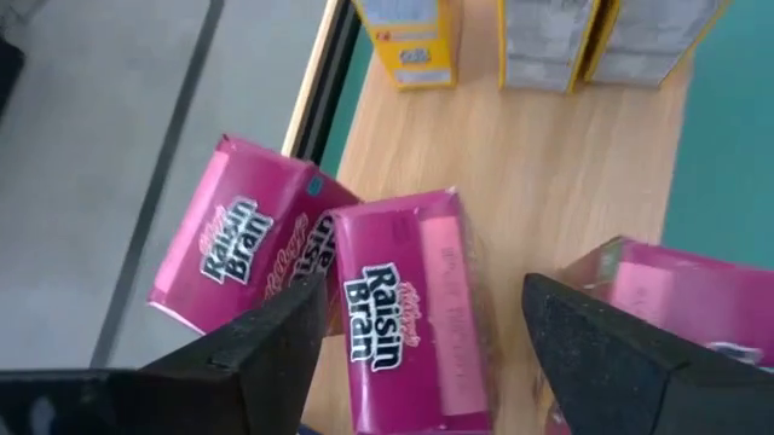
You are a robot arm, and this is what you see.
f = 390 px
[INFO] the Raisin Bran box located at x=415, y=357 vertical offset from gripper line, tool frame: Down by 0.7 inches.
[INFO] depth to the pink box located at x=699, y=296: 3.7 inches.
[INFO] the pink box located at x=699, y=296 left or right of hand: Right.
